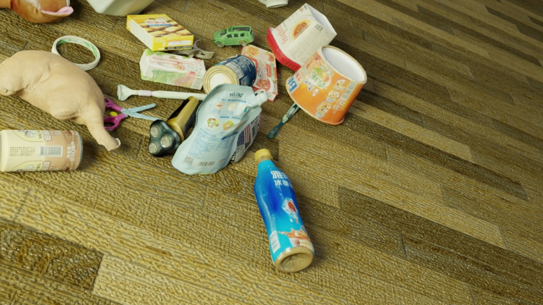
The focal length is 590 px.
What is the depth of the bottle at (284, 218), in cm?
95.2
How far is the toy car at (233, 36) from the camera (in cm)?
131.1
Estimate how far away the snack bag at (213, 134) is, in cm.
93.5
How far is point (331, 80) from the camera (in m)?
1.198
